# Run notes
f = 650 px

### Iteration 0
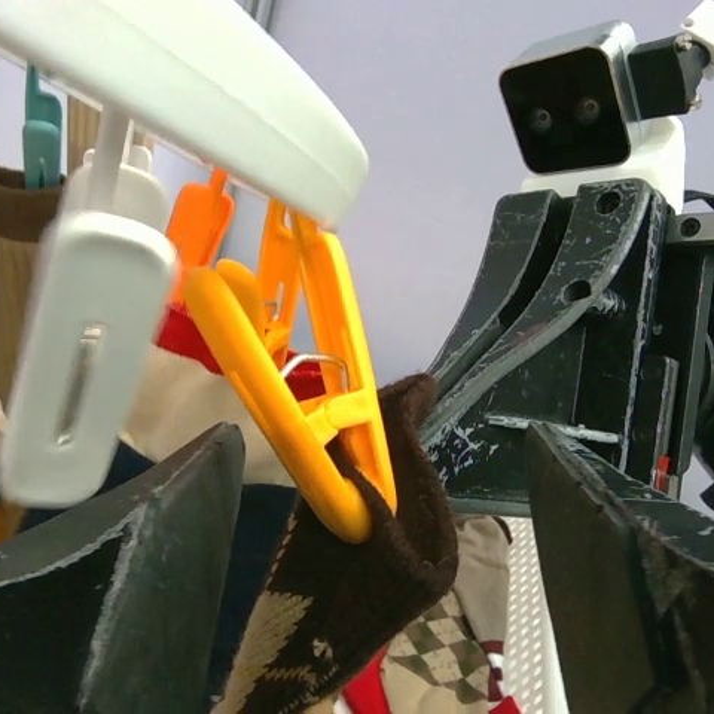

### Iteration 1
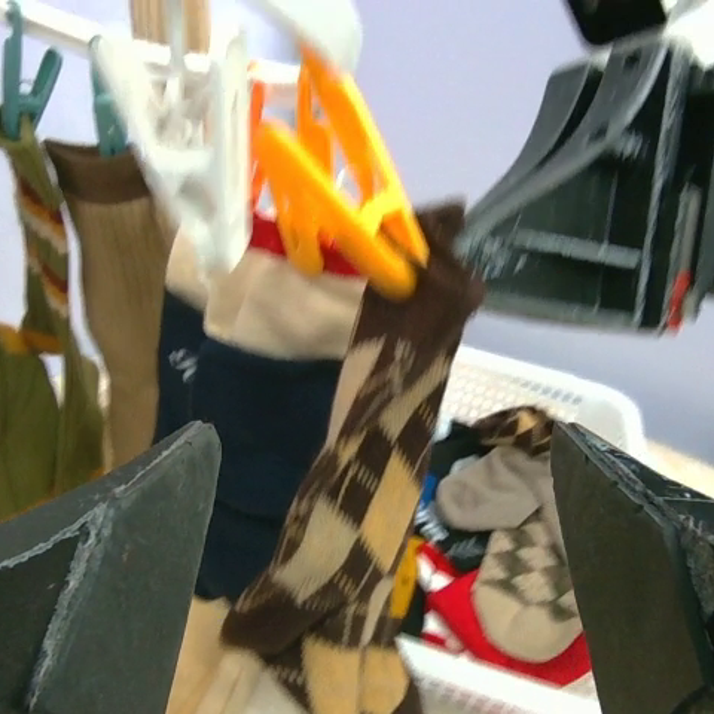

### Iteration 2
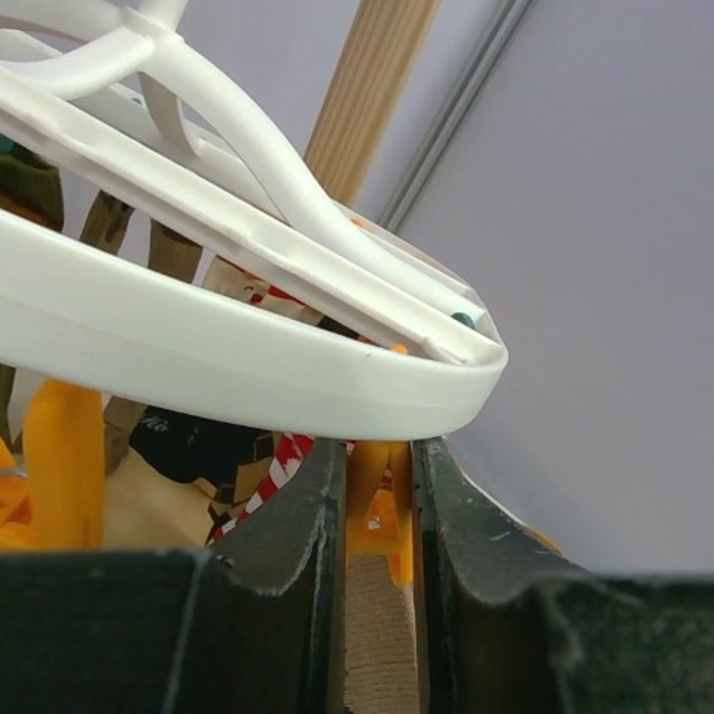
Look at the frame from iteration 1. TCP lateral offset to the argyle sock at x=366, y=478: left 0.5 centimetres
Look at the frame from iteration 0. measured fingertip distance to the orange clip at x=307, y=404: 3.9 centimetres
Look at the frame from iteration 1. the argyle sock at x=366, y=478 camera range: 21.4 centimetres
